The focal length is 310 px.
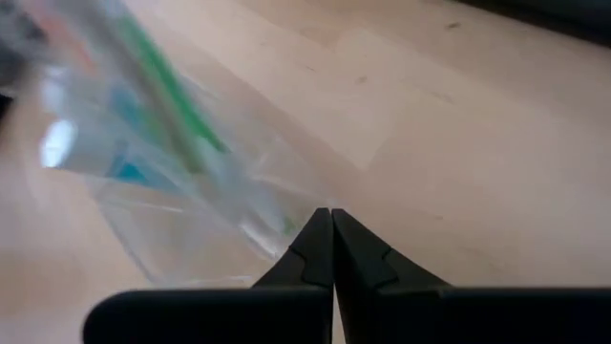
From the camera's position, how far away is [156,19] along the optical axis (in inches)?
12.11

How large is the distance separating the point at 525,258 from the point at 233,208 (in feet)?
0.509

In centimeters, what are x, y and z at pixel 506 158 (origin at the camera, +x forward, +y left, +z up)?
(13.2, -8.7, 0.5)

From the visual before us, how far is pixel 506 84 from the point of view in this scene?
5.47 inches

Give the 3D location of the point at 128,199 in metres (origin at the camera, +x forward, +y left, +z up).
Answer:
(0.258, 0.147, -0.024)

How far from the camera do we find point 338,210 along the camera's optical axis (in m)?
0.104

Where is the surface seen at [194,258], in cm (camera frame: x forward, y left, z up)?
(20.6, 7.3, -5.9)

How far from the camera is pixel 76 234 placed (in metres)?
0.283

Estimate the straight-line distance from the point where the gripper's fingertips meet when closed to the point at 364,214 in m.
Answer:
0.052

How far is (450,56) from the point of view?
155mm

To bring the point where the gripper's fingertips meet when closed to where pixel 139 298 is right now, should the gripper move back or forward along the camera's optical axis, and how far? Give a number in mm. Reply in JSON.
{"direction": "back", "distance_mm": 75}

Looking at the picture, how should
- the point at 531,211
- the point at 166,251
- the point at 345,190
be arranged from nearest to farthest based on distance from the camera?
the point at 531,211
the point at 345,190
the point at 166,251

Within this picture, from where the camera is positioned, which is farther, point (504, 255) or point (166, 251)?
point (166, 251)

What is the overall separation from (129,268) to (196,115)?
0.421 feet

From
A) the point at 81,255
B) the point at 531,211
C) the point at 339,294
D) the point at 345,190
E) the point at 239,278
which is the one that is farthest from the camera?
the point at 81,255

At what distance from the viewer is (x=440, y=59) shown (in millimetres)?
157

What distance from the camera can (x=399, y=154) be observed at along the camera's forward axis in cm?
15.6

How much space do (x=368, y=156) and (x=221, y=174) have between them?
10.2cm

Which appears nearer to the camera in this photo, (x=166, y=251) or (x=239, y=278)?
(x=239, y=278)

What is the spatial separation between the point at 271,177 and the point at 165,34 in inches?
7.88

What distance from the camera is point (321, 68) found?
0.632 feet

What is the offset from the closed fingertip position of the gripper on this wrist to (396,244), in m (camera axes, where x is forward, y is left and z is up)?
(0.037, -0.033, -0.016)

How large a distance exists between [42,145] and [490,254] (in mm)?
459

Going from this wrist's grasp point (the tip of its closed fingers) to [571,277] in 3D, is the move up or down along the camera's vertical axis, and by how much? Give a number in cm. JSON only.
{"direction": "down", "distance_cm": 2.1}

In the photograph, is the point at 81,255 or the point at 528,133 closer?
the point at 528,133

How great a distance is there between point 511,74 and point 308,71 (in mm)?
109

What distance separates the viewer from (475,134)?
0.461 feet
